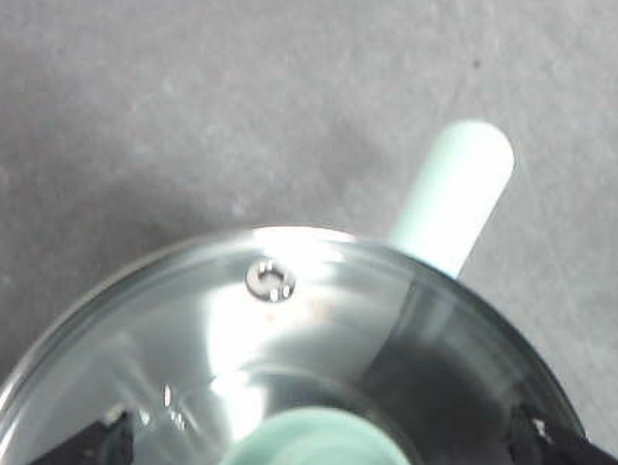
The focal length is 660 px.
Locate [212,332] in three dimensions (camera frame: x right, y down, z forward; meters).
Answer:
(-0.027, 0.029, 0.188)

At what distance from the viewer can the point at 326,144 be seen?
38.4 cm

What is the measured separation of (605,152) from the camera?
414 millimetres

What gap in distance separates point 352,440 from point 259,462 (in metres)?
0.022

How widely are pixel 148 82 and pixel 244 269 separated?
0.231 meters

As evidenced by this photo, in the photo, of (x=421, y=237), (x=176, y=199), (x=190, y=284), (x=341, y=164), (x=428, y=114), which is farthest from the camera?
(x=428, y=114)

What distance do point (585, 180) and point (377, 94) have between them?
13.6 cm

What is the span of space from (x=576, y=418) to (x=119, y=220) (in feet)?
0.797

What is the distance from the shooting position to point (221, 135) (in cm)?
37.5

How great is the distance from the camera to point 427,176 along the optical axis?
0.809 ft

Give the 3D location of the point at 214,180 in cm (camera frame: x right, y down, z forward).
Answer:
(-5.1, -2.8, 36.2)

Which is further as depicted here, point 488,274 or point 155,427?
point 488,274

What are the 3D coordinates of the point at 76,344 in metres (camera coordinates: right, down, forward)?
(-0.059, 0.028, 0.169)

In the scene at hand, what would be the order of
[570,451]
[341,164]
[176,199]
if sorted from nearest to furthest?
[570,451] < [176,199] < [341,164]

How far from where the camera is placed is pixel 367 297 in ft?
0.625

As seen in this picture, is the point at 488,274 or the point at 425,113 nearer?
the point at 488,274

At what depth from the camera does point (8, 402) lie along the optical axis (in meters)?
0.157

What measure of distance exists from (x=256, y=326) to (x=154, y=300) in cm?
3.1

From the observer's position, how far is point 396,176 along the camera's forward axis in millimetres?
382

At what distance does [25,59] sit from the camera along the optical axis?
37.7cm

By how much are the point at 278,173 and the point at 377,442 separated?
0.254m

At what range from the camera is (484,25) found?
44.7cm

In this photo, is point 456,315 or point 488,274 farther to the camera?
point 488,274
